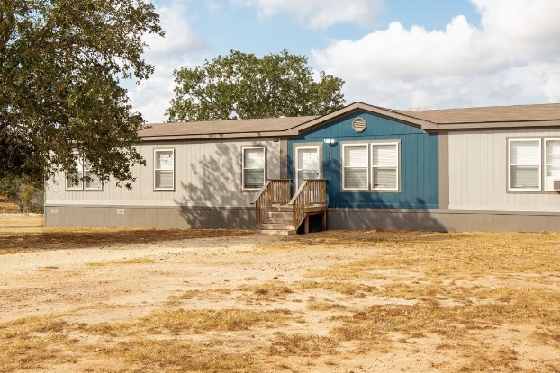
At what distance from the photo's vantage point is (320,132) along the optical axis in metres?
22.0

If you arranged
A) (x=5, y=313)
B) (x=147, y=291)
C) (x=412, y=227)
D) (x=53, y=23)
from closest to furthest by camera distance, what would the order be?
(x=5, y=313) < (x=147, y=291) < (x=53, y=23) < (x=412, y=227)

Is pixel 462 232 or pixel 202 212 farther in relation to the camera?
pixel 202 212

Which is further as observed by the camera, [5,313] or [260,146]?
[260,146]

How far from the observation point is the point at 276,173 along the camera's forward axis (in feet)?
74.0

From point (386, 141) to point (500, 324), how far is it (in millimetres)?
14132

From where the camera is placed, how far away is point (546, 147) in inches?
767

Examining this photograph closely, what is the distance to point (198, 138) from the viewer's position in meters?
23.5

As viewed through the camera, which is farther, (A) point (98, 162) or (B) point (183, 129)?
(B) point (183, 129)

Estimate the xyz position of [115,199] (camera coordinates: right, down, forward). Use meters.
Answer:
(-5.86, 0.45, 25.08)

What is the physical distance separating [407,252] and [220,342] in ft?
29.1

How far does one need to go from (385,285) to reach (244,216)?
43.7 ft

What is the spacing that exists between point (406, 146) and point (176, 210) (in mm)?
8094

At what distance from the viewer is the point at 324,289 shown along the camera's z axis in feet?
31.3

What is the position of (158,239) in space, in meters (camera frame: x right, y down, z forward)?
(-3.18, 1.39, 18.52)

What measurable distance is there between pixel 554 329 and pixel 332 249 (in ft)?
27.8

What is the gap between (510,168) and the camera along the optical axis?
65.1ft

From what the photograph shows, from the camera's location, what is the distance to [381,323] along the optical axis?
23.9 ft

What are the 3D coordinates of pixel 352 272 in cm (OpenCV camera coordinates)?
(113, 135, 1127)

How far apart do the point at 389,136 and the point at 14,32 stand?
35.5ft

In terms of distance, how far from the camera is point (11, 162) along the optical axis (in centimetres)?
1859

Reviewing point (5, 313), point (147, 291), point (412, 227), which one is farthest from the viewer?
point (412, 227)

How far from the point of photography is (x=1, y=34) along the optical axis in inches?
689
